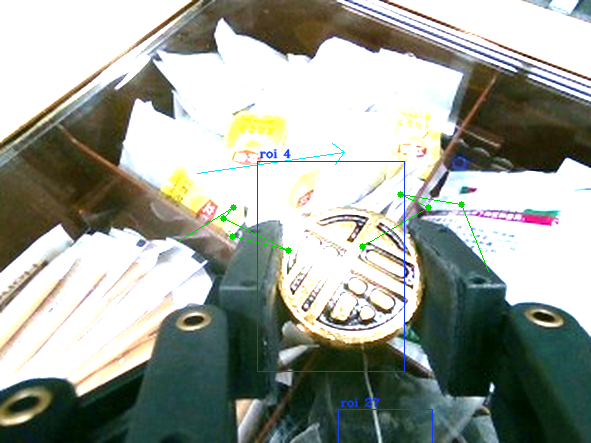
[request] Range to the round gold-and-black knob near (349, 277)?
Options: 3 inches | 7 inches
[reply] 3 inches
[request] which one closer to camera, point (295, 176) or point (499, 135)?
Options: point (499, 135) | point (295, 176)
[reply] point (295, 176)
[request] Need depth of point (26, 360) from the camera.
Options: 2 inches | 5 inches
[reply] 5 inches
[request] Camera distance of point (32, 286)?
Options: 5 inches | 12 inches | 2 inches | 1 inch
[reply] 5 inches
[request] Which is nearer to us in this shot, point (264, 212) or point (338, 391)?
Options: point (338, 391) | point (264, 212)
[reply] point (338, 391)
